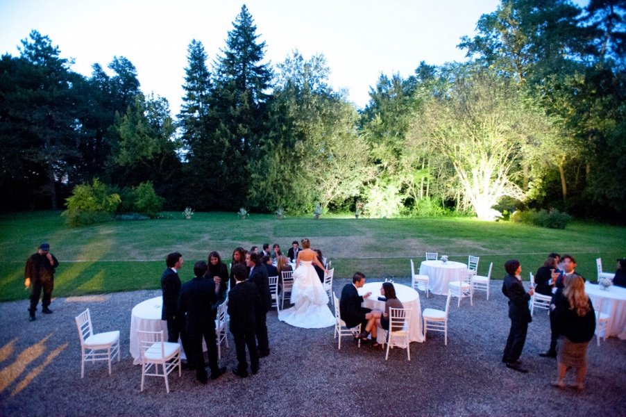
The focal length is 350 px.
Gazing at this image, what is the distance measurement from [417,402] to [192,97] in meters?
40.4

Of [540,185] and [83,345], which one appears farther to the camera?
[540,185]

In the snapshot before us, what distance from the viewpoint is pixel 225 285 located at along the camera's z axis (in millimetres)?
7246

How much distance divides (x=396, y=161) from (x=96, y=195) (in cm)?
2500

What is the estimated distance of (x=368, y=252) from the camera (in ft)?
51.3

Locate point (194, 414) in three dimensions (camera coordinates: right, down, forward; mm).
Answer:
(-1532, 2665, 4473)

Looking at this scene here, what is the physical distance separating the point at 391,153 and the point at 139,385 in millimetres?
30501

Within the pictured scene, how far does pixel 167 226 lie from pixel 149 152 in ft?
59.6

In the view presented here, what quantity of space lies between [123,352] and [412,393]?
16.5ft

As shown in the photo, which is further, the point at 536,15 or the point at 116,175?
the point at 116,175

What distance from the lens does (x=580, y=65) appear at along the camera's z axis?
73.4 ft

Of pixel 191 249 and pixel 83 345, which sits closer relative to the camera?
pixel 83 345

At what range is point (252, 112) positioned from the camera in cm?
3622

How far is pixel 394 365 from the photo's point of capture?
5.75 m

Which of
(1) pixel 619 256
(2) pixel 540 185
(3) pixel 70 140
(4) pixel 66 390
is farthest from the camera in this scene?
(3) pixel 70 140

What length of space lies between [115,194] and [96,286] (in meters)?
17.1

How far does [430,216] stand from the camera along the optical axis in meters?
30.3

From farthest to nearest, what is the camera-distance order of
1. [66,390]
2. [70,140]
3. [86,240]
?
[70,140] > [86,240] > [66,390]

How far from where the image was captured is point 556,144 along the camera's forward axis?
23.1 m

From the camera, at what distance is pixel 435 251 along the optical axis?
15703 mm

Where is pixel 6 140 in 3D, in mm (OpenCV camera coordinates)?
(-27446, -6123, 30938)

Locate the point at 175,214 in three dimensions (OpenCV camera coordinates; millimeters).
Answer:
(-12811, 551, 32281)

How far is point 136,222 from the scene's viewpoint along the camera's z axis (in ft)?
77.6
